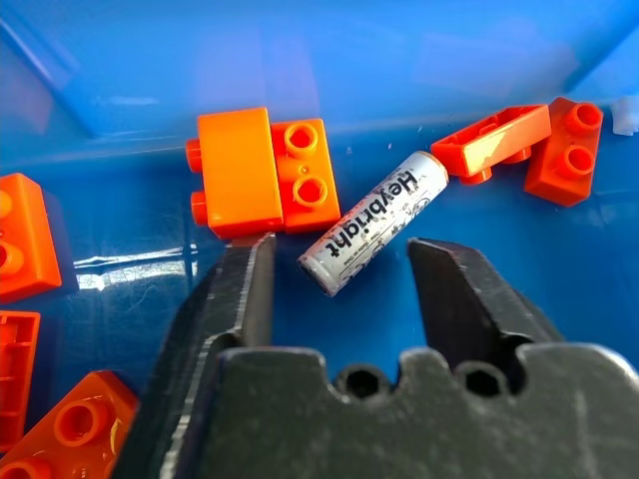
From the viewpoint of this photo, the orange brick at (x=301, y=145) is 4 in away.
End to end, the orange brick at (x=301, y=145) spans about 1 in.
